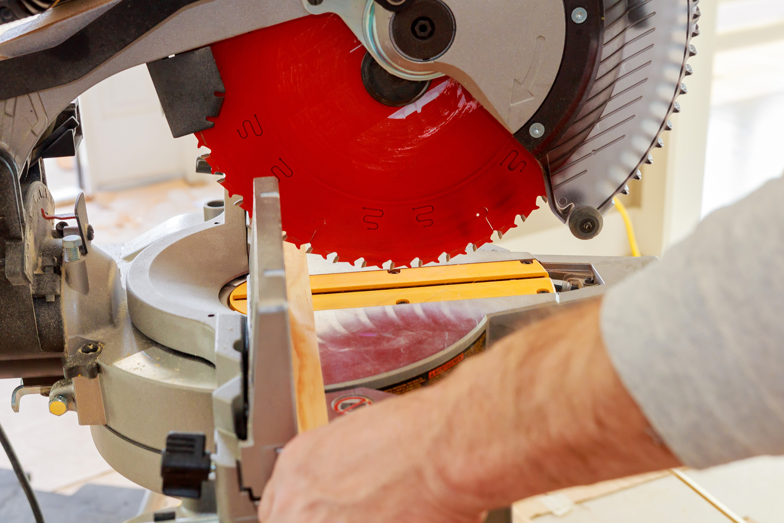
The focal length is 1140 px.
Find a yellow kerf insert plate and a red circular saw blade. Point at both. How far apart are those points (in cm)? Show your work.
Yellow kerf insert plate: pixel (419, 286), depth ≈ 88.1 cm
Red circular saw blade: pixel (363, 149), depth ≈ 77.8 cm
Offset across the image ≈ 10.4 cm
Depth offset = 88.1 - 77.8 = 10.3 cm
Straight-line distance = sqrt(offset across the image^2 + depth offset^2) = sqrt(10.4^2 + 10.3^2) = 14.6 cm
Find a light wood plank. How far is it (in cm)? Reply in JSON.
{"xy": [303, 342], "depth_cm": 75.9}
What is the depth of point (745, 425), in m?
0.506
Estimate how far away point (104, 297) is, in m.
0.820
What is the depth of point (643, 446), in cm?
52.7
